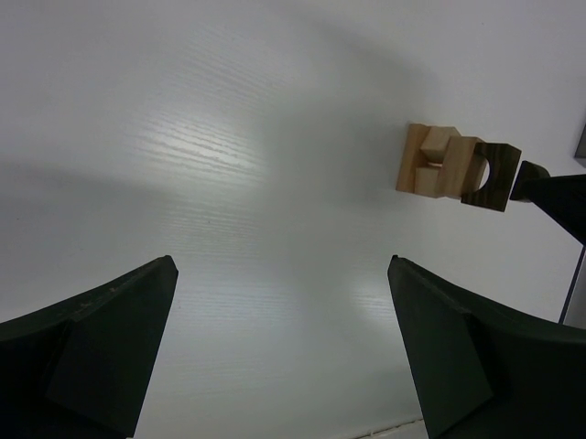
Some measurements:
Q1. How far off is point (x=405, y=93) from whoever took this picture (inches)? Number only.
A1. 14.8

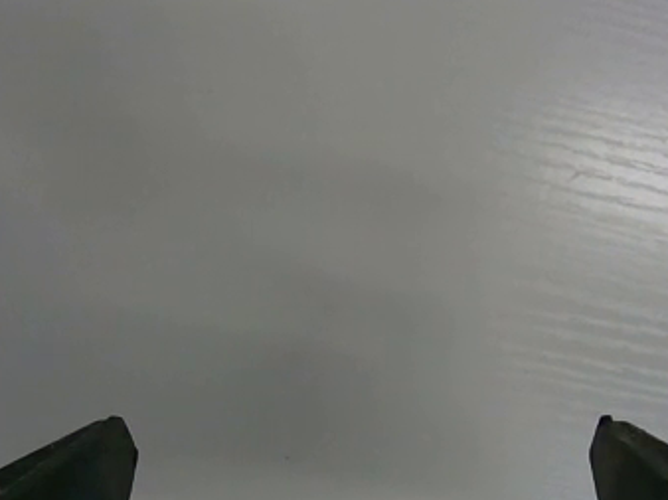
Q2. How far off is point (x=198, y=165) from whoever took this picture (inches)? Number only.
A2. 8.9

